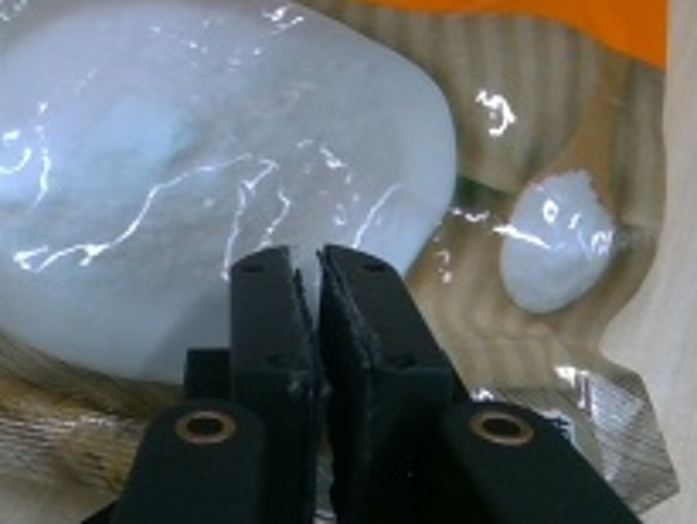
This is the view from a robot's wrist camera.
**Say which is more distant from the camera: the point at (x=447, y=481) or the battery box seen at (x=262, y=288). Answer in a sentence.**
No battery box in view, so I can't say.

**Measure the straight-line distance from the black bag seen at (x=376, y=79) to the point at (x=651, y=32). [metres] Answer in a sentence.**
I can't answer that: there isn't a black bag in the photo.

